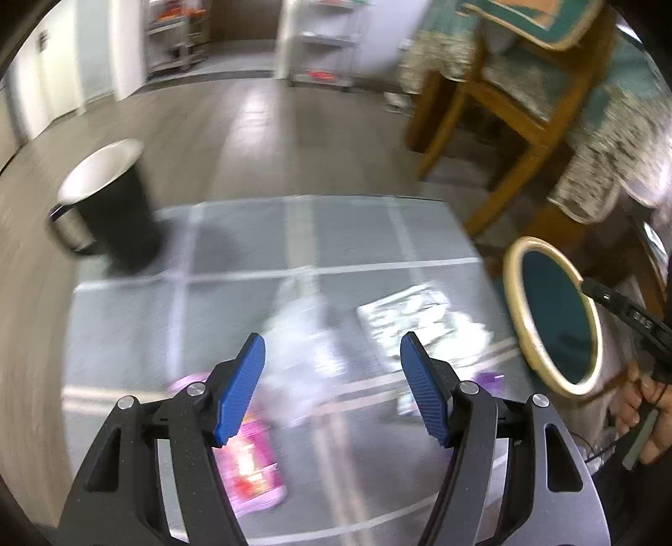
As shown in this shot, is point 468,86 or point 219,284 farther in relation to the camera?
point 468,86

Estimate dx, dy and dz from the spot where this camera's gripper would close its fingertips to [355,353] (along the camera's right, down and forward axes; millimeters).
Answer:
(19, 34, 89)

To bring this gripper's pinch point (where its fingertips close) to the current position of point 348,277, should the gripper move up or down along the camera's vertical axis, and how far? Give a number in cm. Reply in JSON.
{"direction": "up", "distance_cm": 3.2}

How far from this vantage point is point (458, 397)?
6.8 cm

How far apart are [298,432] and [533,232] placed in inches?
22.37

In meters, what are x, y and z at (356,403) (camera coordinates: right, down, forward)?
(0.019, 0.106, 0.195)

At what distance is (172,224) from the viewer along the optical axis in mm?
250

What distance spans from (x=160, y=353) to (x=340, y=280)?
0.185m

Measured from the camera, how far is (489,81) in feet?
1.504

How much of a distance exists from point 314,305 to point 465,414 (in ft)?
0.600

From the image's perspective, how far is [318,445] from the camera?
170mm

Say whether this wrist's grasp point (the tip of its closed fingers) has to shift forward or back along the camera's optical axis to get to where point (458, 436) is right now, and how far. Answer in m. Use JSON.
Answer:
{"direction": "back", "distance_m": 0.073}

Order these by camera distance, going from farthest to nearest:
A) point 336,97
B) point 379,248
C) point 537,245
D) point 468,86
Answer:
1. point 336,97
2. point 468,86
3. point 537,245
4. point 379,248

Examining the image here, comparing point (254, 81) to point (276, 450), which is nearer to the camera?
point (276, 450)

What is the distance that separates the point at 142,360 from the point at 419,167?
0.887 meters

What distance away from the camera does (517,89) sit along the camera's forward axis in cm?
38.1

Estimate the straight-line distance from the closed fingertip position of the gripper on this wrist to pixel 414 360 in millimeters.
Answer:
48

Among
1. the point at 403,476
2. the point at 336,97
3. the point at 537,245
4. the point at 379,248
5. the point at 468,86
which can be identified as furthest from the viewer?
the point at 336,97

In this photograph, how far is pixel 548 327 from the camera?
0.370m

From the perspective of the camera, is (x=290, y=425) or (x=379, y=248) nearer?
(x=290, y=425)

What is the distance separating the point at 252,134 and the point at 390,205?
0.713 meters

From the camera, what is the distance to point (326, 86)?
46.91 inches

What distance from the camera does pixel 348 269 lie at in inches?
10.42

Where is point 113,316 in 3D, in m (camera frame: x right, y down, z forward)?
(-0.215, 0.041, 0.182)

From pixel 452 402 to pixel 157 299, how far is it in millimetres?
246

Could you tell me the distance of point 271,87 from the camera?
1103mm

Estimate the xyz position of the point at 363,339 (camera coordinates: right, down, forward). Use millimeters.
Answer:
(27, 58, 227)
